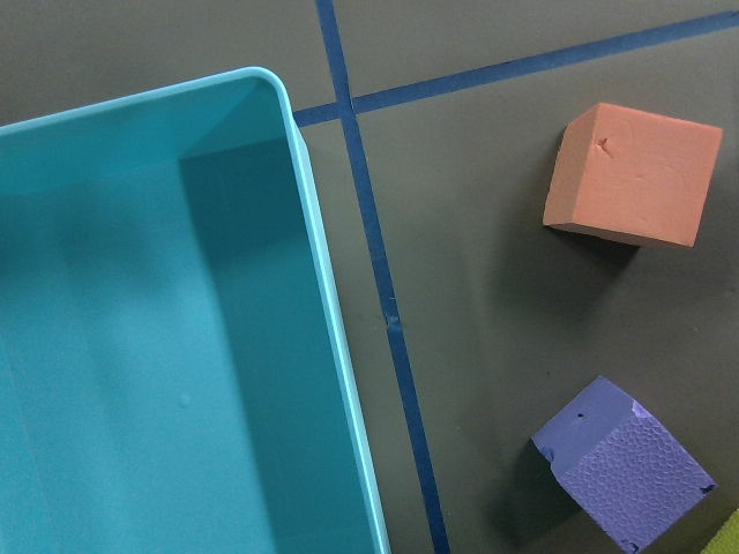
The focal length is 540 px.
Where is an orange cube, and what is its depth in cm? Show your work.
Pixel: (632, 170)
Opposite edges: (557, 160), (706, 193)
Size in the image = sqrt((706 - 557)^2 + (193 - 160)^2) = 153 px
True size ≈ 7.9 cm
Depth = focal length * true size / size in the image = 540 * 7.9 / 153 = 27.9 cm
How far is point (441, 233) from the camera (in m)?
0.33
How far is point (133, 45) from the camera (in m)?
0.33
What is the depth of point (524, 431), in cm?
34.3
